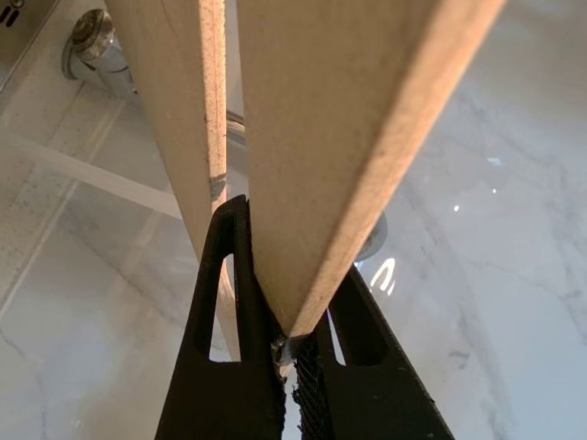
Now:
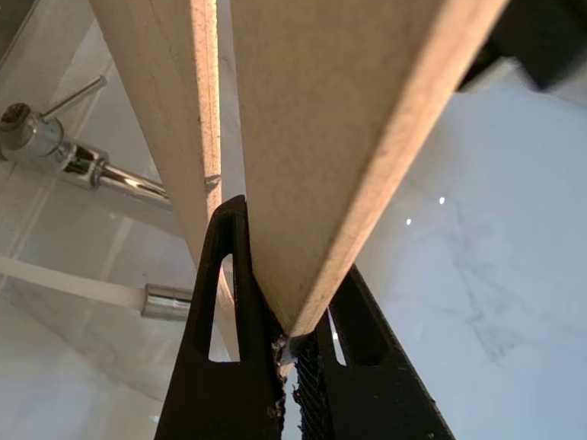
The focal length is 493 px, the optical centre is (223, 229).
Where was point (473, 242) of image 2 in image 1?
[576, 212]
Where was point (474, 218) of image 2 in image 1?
[580, 185]
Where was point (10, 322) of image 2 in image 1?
[66, 251]
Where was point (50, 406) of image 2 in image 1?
[102, 341]
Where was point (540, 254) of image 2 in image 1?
out of view
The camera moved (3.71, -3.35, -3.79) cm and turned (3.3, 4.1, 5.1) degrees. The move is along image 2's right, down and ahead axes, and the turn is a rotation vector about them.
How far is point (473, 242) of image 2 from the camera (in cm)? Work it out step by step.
In image 1: (576, 212)
Lens distortion: too large to triangulate
Estimated depth ≈ 56.2 cm
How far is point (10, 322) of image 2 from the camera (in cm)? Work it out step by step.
In image 1: (66, 251)
Lens distortion: small
With the camera's turn undone = (66, 251) rotated by (-3.3, -4.1, -5.1) degrees = (29, 296)
Shift in y = 296 − 322 = -26 px
Pixels from centre = 296 − 229 = 67 px
Depth = (focal length × move down − pixels from centre × move ahead) ÷ shift = (493 × (-3.35) − 67 × (-3.79)) ÷ (-26) = (-1651.55 − (-253.93)) ÷ (-26) = -1397.62 ÷ (-26) = 53.8 cm
